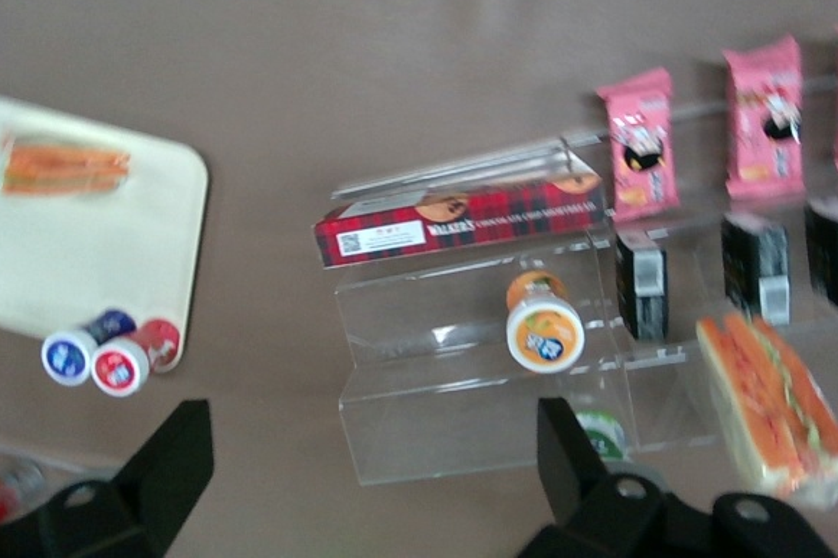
<question>How wide is the sandwich, so I know how far to open the claw (centimetres)?</question>
<answer>5.2 cm</answer>
<question>How far is the tray from where the picture was taken (centimetres)?</question>
<answer>64.0 cm</answer>
